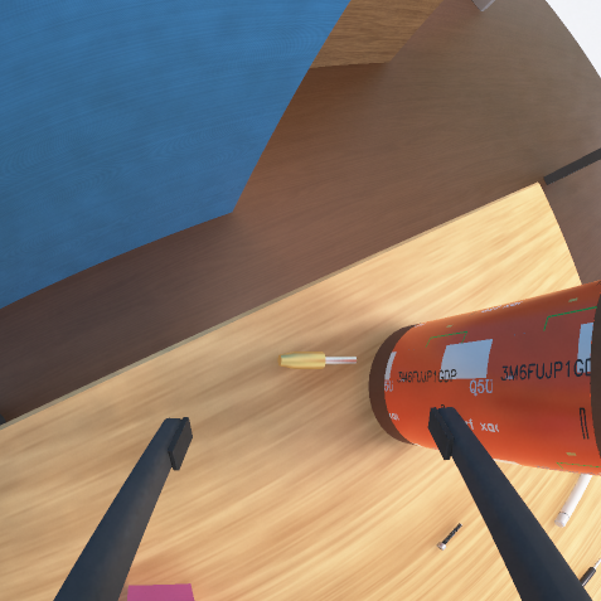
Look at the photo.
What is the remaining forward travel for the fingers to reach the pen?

7.4 centimeters

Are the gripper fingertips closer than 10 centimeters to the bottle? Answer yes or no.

yes

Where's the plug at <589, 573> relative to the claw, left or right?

right

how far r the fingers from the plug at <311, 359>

5.8 centimeters

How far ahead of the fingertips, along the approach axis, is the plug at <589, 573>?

5.0 centimeters

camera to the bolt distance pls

18.8 centimeters

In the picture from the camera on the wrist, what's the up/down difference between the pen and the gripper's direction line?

14.7 centimeters down

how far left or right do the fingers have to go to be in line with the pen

21.6 centimeters right

